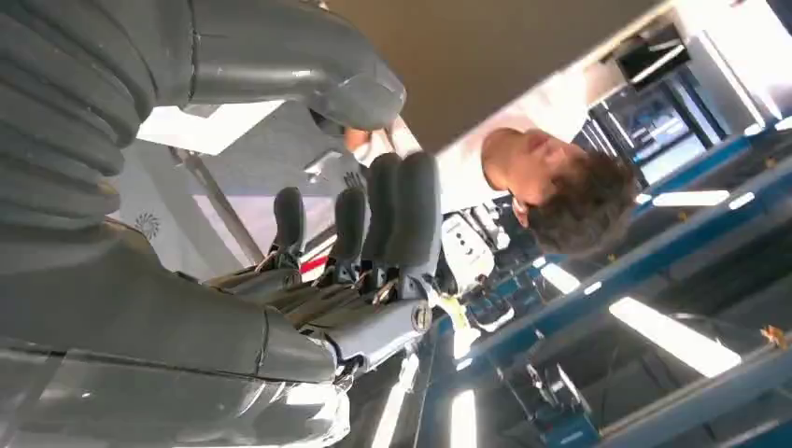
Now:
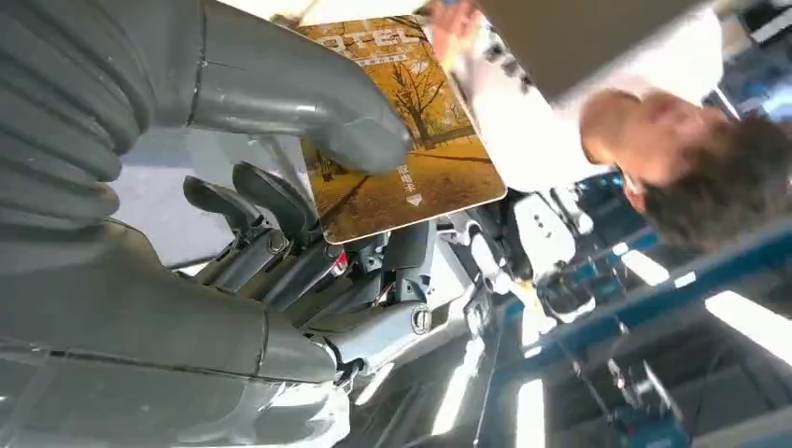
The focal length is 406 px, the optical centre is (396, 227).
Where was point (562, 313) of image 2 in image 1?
[485, 324]
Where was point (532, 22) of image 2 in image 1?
[416, 97]
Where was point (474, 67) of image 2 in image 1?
hidden
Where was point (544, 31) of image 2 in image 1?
[424, 104]
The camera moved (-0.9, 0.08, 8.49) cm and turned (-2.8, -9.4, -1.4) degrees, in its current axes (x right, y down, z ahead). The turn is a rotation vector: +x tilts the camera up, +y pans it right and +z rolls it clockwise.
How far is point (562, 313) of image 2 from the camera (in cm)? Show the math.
Match in image 1: (485, 324)
Lens distortion: small
Without the rotation = (485, 324) rotated by (2.8, 9.4, 1.4) degrees = (554, 311)
Shift in x = 554 − 562 = -8 px, too small to triangulate
Depth ≈ 198.7 cm
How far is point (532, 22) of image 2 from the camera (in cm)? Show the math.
Match in image 1: (416, 97)
Lens distortion: small
Without the rotation = (416, 97) rotated by (2.8, 9.4, 1.4) degrees = (488, 73)
Shift in y = 73 − 22 = 51 px
Pixels from centre = 73 − 227 = -154 px
Depth = (focal length × move down − pixels from centre × move ahead) / shift = (406 × 0.08 − (-154) × 8.49) / 51 = (32.48 − (-1307.46)) / 51 = 1339.94 / 51 = 26.3 cm
